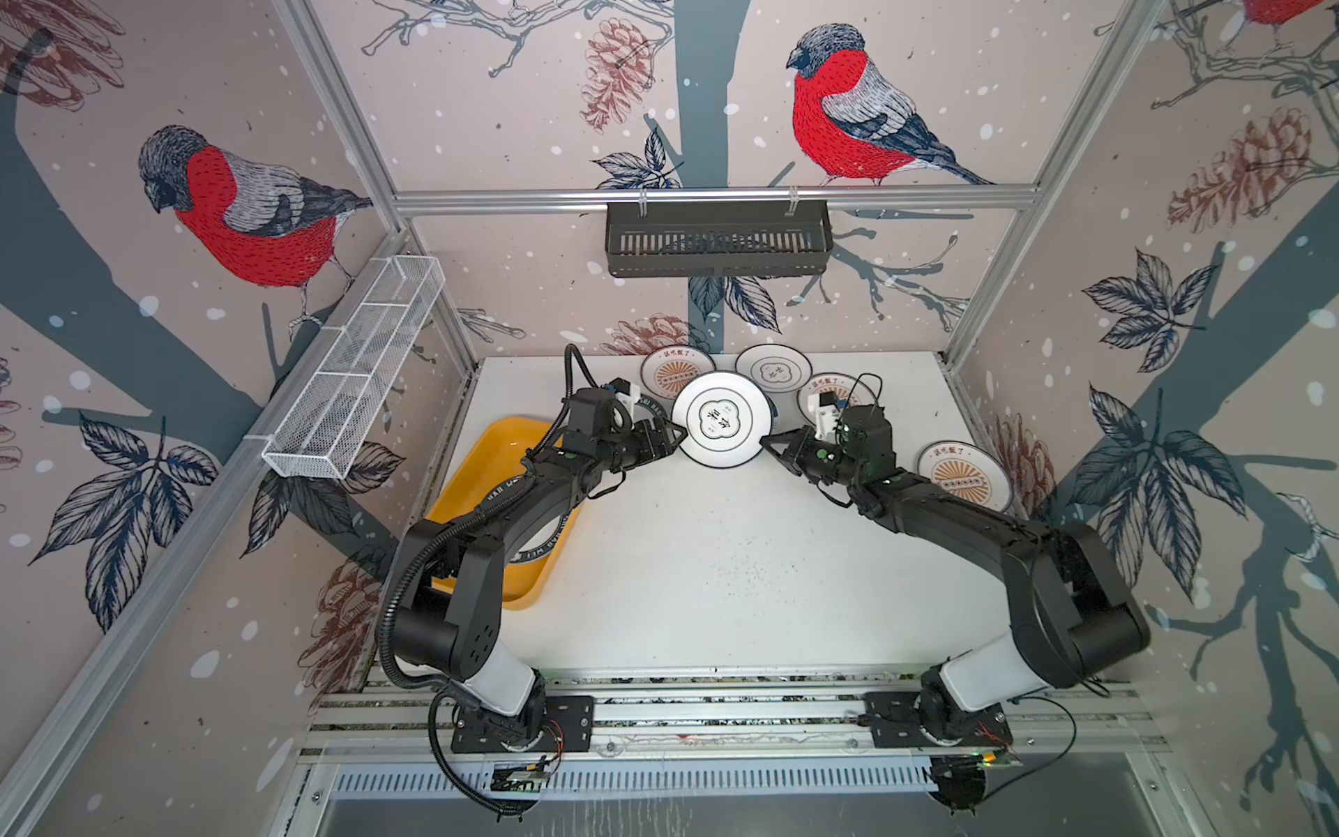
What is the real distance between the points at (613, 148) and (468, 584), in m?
0.764
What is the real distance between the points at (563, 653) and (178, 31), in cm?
102.9
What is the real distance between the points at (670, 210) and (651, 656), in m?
0.770
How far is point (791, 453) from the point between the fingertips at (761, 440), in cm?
10.7
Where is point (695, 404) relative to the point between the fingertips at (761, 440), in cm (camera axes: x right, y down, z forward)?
-11.2, -6.3, 3.2
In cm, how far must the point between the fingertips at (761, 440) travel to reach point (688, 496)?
19.9
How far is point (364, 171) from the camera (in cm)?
87.8
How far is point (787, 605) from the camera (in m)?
0.860
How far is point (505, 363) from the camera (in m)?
1.237
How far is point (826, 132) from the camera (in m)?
0.885
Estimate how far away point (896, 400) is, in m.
1.131
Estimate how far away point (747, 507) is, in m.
0.980
